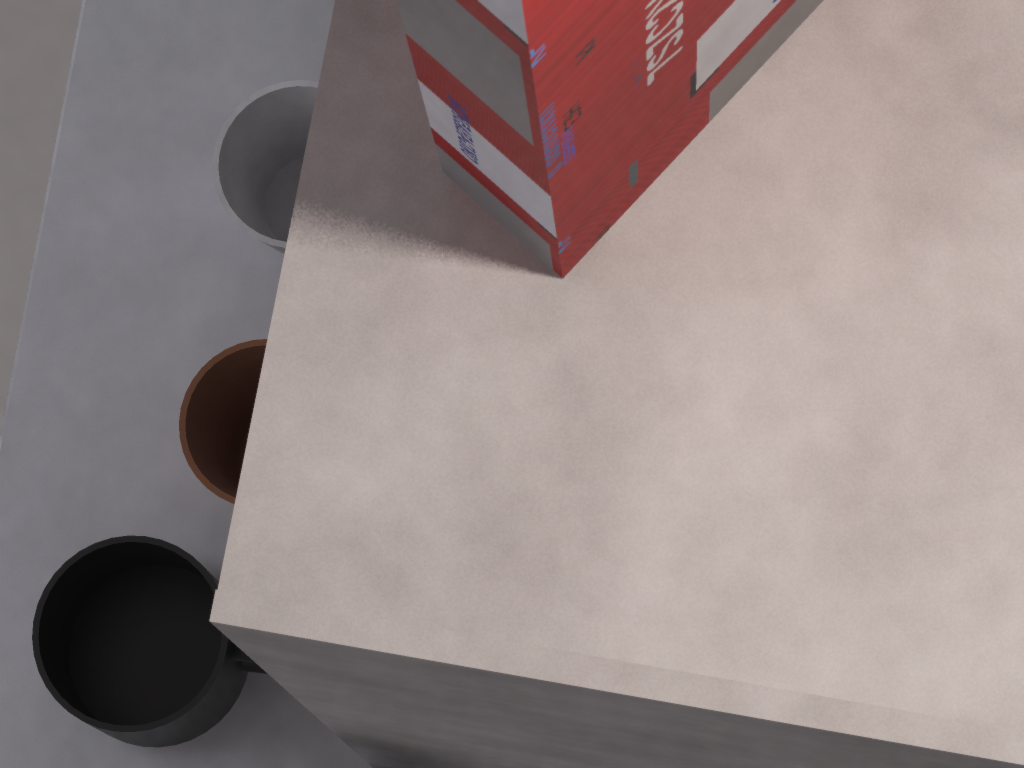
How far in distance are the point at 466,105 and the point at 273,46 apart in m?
0.74

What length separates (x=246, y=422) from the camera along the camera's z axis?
1.60 m

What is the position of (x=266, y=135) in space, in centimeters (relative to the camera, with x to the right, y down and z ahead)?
(-12.0, -12.1, 159.8)

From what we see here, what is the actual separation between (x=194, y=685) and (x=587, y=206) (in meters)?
0.65

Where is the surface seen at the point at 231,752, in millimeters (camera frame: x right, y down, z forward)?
(-135, 178, 1585)

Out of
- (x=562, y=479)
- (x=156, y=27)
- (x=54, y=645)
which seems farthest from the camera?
(x=156, y=27)

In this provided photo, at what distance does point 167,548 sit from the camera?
152.5 centimetres

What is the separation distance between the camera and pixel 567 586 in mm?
1024

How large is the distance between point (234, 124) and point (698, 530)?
596mm

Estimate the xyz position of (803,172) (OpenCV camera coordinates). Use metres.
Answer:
(0.093, -0.067, 1.046)

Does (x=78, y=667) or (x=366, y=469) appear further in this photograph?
(x=78, y=667)

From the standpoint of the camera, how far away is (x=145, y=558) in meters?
1.58

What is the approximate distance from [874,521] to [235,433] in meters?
0.62

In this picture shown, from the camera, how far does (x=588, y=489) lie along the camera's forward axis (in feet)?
3.38

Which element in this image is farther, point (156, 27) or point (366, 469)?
point (156, 27)

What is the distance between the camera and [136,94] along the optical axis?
1.65m

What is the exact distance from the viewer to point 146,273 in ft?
5.36

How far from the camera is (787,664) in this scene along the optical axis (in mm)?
1016

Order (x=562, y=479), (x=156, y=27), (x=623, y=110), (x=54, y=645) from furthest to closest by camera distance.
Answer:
(x=156, y=27)
(x=54, y=645)
(x=562, y=479)
(x=623, y=110)

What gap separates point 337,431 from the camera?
3.403 ft

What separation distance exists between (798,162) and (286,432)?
0.18 m

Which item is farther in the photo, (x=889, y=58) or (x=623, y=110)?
(x=889, y=58)

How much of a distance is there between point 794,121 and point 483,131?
5.88 inches
